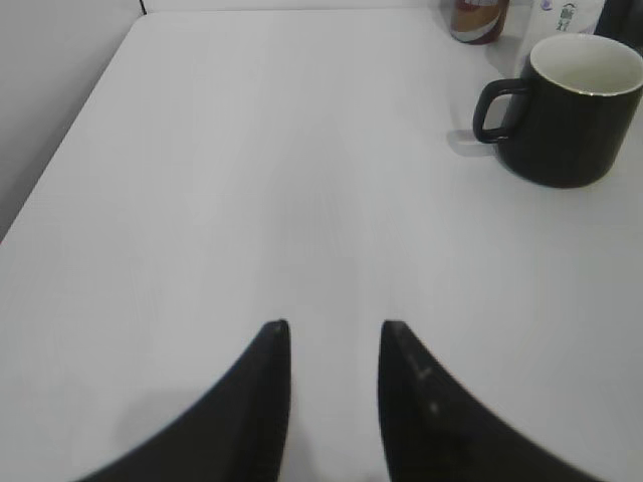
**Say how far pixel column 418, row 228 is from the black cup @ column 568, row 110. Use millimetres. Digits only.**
127

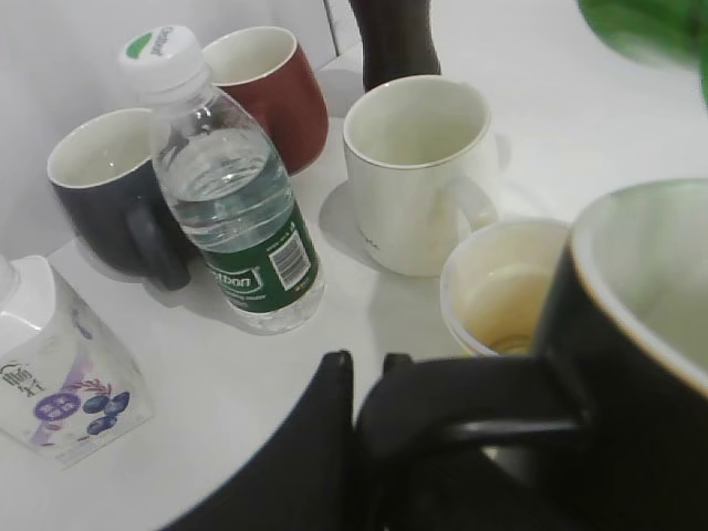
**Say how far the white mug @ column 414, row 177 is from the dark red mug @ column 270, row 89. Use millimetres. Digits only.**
144

